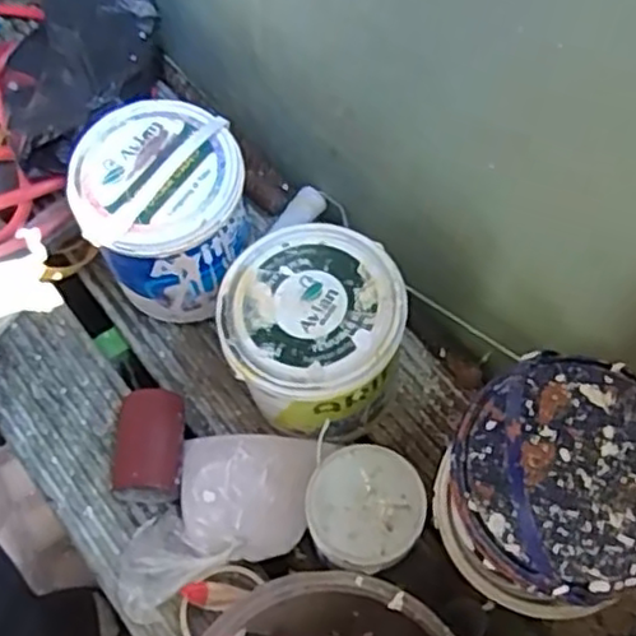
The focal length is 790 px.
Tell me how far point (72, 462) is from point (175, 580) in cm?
19.1

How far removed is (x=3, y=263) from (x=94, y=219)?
0.657 ft

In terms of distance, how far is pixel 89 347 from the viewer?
946mm

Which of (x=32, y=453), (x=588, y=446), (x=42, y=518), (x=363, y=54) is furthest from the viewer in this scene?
(x=42, y=518)

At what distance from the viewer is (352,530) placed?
694 mm

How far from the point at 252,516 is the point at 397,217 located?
13.60 inches

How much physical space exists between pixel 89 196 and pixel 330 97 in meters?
0.26

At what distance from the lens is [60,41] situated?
885 mm

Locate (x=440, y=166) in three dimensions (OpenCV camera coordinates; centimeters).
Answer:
(11.1, -13.8, 71.8)

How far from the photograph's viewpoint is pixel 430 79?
0.65 metres

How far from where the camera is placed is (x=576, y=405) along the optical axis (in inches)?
20.40

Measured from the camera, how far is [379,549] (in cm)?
68.5

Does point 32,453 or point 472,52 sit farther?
point 32,453

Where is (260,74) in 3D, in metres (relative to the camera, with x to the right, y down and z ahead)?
(-0.066, -0.278, 0.903)

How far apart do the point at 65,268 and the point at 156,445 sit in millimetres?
262

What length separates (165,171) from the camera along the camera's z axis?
797 mm

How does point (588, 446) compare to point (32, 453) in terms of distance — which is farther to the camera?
point (32, 453)

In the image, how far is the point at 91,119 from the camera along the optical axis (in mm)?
839

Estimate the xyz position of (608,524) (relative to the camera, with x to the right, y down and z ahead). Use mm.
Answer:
(179, 127, 488)

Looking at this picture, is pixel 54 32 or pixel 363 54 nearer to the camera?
pixel 363 54

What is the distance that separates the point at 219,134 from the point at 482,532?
497 millimetres

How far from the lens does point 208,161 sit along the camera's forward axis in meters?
0.80

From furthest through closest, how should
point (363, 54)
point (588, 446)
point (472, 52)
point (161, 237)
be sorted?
point (161, 237) → point (363, 54) → point (472, 52) → point (588, 446)
